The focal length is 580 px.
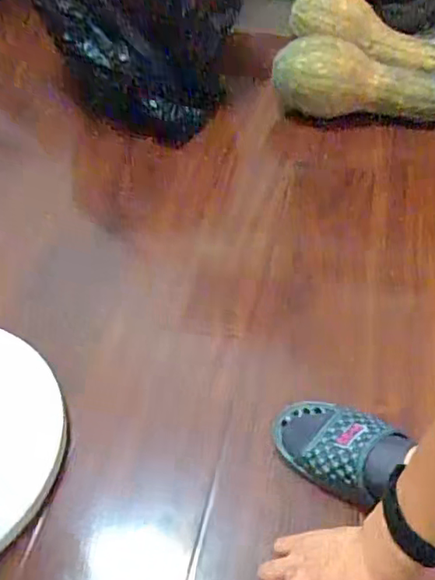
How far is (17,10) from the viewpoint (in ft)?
3.04

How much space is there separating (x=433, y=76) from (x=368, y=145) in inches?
6.82

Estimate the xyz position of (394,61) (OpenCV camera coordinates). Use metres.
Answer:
(0.336, -0.429, 1.100)

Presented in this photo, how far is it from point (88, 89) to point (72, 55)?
68mm

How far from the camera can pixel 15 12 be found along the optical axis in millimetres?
931

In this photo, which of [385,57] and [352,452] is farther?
[385,57]

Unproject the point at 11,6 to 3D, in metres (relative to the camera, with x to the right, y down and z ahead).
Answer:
(-0.298, -0.413, 0.925)

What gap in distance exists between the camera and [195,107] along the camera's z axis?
3.541 ft

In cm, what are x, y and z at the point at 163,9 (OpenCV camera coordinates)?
(-7.9, -43.2, 94.9)

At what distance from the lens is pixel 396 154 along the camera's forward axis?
113.8 cm

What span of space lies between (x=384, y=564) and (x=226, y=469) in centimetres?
26.8

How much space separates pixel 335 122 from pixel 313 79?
0.362ft

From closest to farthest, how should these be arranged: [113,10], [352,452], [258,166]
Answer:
[352,452] → [113,10] → [258,166]

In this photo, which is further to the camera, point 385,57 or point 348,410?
point 385,57

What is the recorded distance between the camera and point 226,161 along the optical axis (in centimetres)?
119.8

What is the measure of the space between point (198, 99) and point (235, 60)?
9.3cm

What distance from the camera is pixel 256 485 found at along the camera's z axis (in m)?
0.64

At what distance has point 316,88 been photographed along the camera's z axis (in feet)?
3.38

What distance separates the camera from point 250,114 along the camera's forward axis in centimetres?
111.0

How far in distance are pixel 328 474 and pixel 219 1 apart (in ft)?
2.93

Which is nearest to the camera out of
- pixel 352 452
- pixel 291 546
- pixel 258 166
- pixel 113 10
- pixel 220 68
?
pixel 291 546

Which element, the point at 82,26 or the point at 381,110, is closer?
the point at 82,26

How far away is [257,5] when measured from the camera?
1139mm
